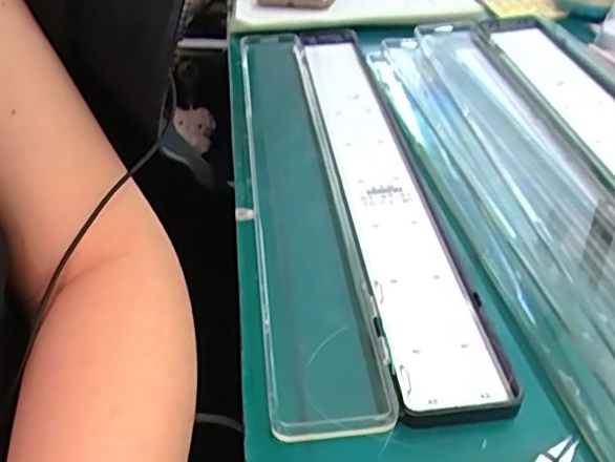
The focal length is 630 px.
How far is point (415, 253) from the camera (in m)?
0.415
